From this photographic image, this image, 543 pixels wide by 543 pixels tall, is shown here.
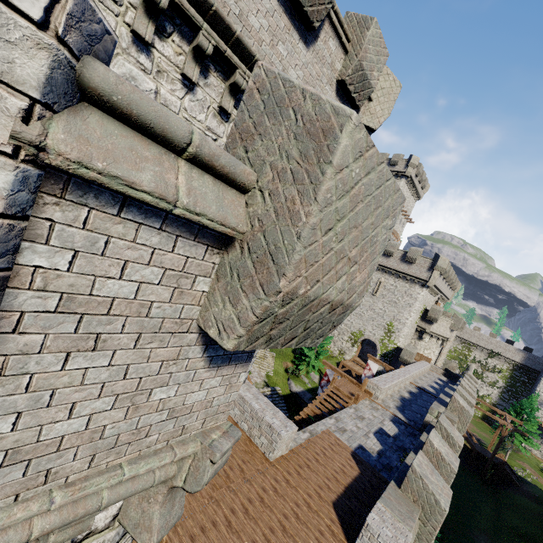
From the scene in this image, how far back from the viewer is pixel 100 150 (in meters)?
1.28

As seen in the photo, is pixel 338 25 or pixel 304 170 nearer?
pixel 304 170

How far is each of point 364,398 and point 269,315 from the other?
58.4 ft

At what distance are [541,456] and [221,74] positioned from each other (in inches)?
2896

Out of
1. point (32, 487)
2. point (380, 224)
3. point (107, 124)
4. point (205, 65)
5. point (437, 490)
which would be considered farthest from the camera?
point (437, 490)

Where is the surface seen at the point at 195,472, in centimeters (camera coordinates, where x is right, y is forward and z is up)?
(-74, 266, -196)

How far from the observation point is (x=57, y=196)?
1292 millimetres

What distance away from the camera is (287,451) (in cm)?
975

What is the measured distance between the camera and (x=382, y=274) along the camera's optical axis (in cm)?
3862

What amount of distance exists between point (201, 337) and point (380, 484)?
11681mm

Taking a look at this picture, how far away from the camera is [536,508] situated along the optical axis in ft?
93.2

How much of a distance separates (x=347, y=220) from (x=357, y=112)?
9305 mm

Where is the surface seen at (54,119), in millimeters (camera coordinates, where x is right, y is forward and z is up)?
(-926, 1159, 650)

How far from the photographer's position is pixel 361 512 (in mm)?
8461

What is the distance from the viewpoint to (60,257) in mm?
1387

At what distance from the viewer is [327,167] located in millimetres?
1702

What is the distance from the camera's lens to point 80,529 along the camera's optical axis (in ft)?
7.24

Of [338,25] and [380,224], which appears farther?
[338,25]

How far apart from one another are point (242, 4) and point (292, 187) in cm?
613

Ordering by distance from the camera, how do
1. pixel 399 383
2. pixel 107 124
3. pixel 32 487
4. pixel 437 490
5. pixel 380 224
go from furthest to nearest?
pixel 399 383 > pixel 437 490 > pixel 380 224 > pixel 32 487 > pixel 107 124

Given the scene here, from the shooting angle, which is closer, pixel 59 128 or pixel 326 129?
pixel 59 128

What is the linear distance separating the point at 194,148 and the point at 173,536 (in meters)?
7.89

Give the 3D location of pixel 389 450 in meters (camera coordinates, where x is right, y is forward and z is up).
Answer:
(5.45, 12.60, -8.33)
